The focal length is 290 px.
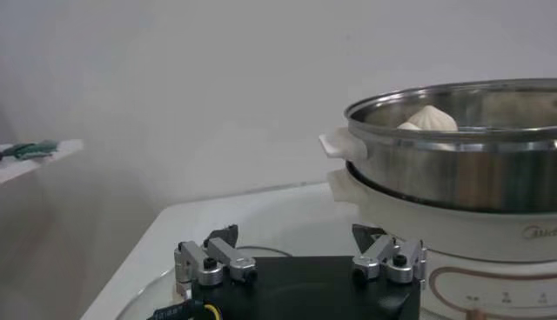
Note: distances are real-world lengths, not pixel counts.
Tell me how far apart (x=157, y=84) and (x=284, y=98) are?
0.281 m

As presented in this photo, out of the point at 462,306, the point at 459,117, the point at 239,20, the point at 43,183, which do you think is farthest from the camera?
the point at 43,183

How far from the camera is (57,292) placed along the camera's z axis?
2.632ft

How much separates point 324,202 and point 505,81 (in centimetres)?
36.3

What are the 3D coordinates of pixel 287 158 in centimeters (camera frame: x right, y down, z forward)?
(2.2, -1.5, 68.9)

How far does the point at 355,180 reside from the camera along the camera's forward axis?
1.116 ft

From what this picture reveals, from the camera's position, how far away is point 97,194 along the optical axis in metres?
0.709

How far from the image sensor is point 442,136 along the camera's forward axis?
0.244 meters

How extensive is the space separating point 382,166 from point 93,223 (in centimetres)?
74.7

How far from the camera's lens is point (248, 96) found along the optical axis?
64.0cm

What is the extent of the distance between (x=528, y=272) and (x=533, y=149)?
11.5 cm

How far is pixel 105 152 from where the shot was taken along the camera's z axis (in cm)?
67.5

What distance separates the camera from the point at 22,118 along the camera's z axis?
2.113ft

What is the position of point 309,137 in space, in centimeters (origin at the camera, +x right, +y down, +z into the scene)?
(7.2, -6.3, 67.4)

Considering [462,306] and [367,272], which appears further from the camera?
[462,306]

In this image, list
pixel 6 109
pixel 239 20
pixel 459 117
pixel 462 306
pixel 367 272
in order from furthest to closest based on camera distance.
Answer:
pixel 6 109 > pixel 239 20 > pixel 459 117 > pixel 462 306 > pixel 367 272

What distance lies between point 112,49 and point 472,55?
30.46 inches

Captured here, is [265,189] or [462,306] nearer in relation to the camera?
[462,306]

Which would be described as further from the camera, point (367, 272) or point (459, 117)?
point (459, 117)

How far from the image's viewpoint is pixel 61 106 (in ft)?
2.092

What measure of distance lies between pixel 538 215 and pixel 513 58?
0.571 meters

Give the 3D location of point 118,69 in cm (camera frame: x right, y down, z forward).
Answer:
(-34.5, -20.6, 61.4)

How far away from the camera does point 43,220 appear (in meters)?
0.729
